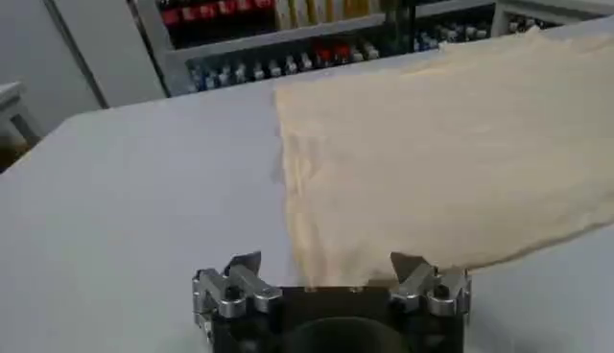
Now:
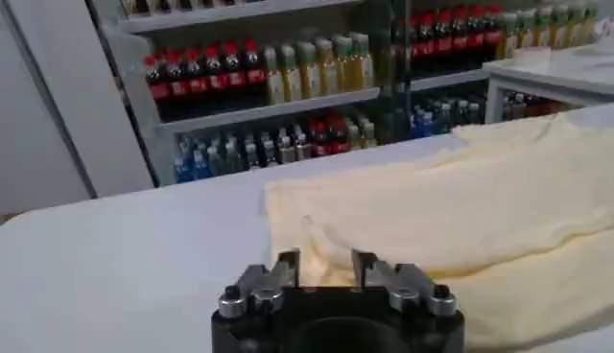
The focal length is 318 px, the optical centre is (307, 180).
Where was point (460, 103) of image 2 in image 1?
[467, 29]
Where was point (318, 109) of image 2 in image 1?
[323, 36]
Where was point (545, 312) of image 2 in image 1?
[457, 157]
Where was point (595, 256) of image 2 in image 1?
[507, 128]
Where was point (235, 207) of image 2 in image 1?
[245, 106]
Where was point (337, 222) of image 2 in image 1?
[324, 112]
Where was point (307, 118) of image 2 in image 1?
[313, 46]
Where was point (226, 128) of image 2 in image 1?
[236, 55]
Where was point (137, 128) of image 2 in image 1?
[152, 53]
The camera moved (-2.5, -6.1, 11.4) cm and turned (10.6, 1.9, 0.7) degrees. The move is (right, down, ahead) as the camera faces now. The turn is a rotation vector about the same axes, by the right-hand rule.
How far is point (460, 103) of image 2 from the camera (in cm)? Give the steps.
Match in image 1: (467, 29)
Lens distortion: small
With the camera's turn undone = (467, 29) rotated by (-10.6, -1.9, -0.7) degrees = (443, 96)
Disparity in x = 443 - 460 = -17 px
Pixels from centre = 443 - 307 = 136 px
Depth = (focal length · move right - pixels from centre · move ahead) / disparity = (318 · (-2.5) - 136 · 11.4) / (-17) = (-795 - 1550.4) / (-17) = -2345.4 / (-17) = 138.0 cm
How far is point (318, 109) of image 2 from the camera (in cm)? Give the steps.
Match in image 1: (323, 36)
Lens distortion: small
With the camera's turn undone = (323, 36) rotated by (-10.6, -1.9, -0.7) degrees = (310, 102)
Disparity in x = 310 - 318 = -8 px, too small to triangulate
Depth by eye ≈ 144.3 cm
